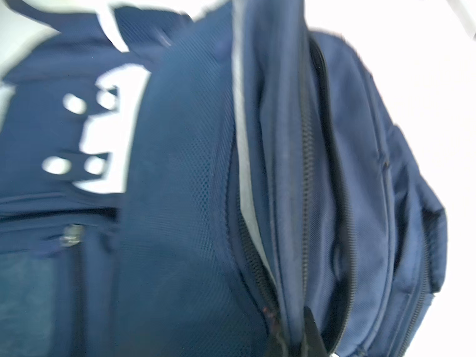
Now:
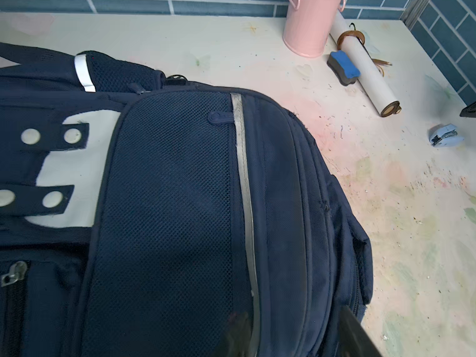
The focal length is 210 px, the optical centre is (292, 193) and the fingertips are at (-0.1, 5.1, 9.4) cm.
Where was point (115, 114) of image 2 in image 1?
[143, 73]
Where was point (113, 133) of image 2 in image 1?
[141, 95]
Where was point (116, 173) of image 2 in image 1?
[142, 138]
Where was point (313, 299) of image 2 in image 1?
[364, 281]
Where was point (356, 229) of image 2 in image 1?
[426, 196]
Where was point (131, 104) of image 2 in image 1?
[159, 60]
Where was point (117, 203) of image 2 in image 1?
[141, 167]
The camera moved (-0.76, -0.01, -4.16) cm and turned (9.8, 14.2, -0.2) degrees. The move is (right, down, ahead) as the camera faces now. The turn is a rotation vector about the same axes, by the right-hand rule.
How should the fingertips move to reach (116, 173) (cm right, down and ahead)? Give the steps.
In image 1: (142, 138)
Lens distortion: small
Without the rotation = (142, 138) rotated by (-9.8, -14.2, 0.2) degrees = (52, 166)
Parallax in x = 52 − 116 = -64 px
Pixels from centre = 52 − 292 = -240 px
Depth = (focal length × move right − pixels from centre × move ahead) / parallax = (210 × (-0.76) − (-240) × (-4.16)) / (-64) = (-159.6 − 998.4) / (-64) = -1158 / (-64) = 18.1 cm
Right of the camera = (x − centre x) × depth / focal length = (116 − 292) × 18.1 / 210 = -15.2 cm
Down from the camera = (y − centre y) × depth / focal length = (173 − 193) × 18.1 / 210 = -1.7 cm
From the fingertips = (right, down, depth) − fingertips = (-15.2, -1.7, 18.1) − (-0.1, 5.1, 9.4) = (-15.1, -6.8, 8.7) cm
Between the fingers? no
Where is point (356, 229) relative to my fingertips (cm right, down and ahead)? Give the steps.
In image 1: (426, 196)
Lens distortion: small
Without the rotation = (426, 196) rotated by (-9.8, -14.2, 0.2) degrees = (363, 230)
Parallax in x = 363 − 356 = 7 px, too small to triangulate
Depth by eye ≈ 24.3 cm
Right of the camera ≈ 7.4 cm
Down from the camera ≈ 3.8 cm
From the fingertips = (right, down, depth) − fingertips = (7.4, 3.8, 24.3) − (-0.1, 5.1, 9.4) = (7.5, -1.3, 14.9) cm
Between the fingers? no
